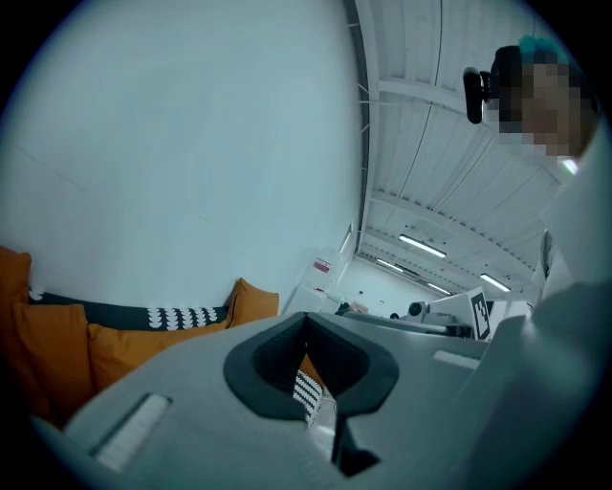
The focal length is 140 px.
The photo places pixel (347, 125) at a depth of 1.2m.
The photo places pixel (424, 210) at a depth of 2.3m.
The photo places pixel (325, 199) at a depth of 1.4m.
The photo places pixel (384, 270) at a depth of 5.7m.
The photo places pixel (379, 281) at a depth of 5.6m.
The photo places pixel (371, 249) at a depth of 5.7m.
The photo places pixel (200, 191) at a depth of 0.4m.
